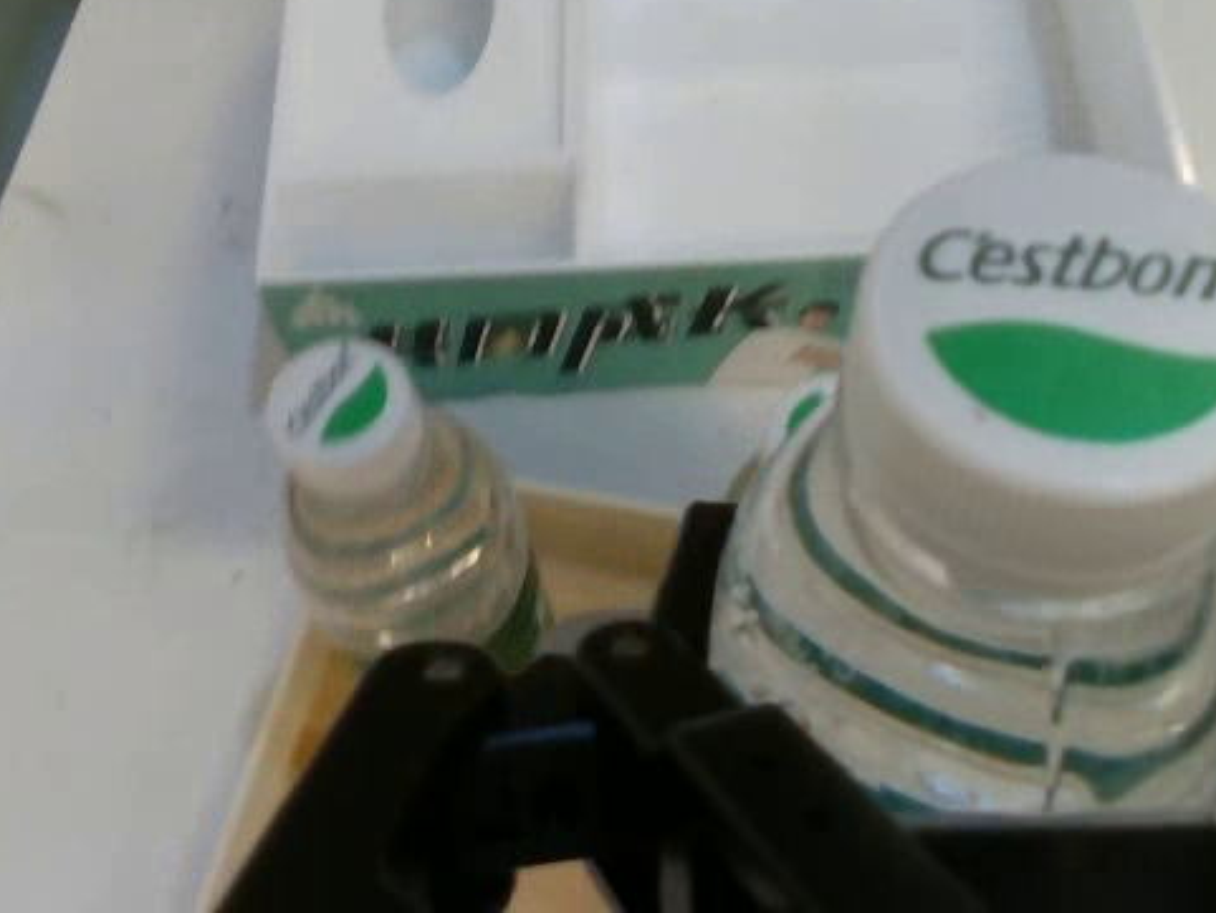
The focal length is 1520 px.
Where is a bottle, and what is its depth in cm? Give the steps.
Pixel: (403, 522)
Edges: (287, 542), (508, 480)
Apparent size = sqrt((508 - 287)**2 + (542 - 480)**2) = 230 px
Physical size ~ 5.6 cm
Distance from the camera = focal length * physical size / apparent size = 1520 * 5.6 / 230 = 37.0 cm
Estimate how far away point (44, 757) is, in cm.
49.2
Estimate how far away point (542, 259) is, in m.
0.534
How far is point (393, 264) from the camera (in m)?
0.534
